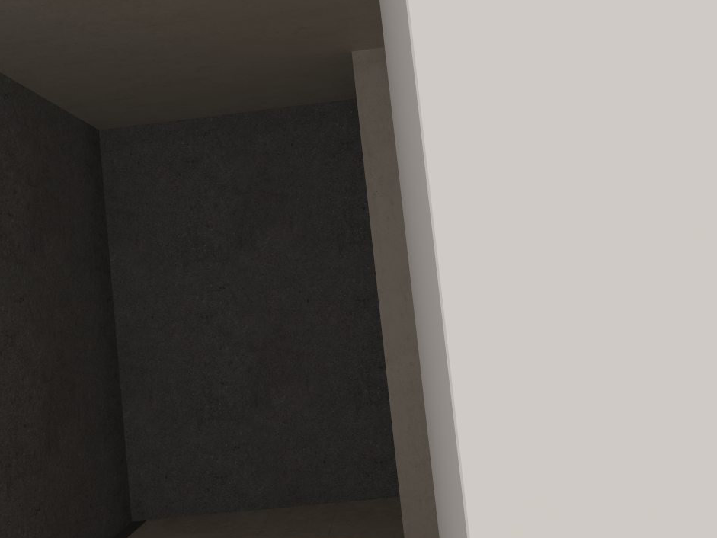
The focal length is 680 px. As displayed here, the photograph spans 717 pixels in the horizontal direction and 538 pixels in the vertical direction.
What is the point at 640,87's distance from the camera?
0.44 metres

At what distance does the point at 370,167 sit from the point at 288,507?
2177 mm

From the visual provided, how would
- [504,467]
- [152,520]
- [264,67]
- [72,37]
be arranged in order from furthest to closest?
[152,520] → [264,67] → [72,37] → [504,467]

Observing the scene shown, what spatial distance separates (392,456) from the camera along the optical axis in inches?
164

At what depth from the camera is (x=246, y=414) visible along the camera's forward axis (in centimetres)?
422

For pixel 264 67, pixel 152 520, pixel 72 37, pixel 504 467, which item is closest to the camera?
pixel 504 467

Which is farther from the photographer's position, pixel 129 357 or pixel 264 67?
pixel 129 357

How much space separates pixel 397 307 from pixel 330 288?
91cm

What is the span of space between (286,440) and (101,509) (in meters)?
1.12

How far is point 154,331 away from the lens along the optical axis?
168 inches

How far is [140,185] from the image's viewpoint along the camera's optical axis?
170 inches

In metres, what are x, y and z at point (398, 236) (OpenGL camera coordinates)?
(0.20, 0.16, -3.43)

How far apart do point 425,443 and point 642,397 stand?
305cm

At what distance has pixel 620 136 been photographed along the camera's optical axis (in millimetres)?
436

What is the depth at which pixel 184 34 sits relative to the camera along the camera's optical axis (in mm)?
3062

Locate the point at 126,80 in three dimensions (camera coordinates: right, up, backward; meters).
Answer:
(-1.23, 0.99, -3.54)

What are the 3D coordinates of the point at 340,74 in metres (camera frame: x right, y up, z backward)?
(-0.10, 1.10, -3.81)

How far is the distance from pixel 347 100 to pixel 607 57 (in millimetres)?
3966

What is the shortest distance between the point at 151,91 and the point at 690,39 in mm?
3691

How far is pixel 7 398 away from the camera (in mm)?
3032

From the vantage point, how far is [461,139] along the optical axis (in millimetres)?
441

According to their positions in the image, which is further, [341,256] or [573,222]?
[341,256]

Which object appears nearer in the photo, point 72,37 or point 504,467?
point 504,467
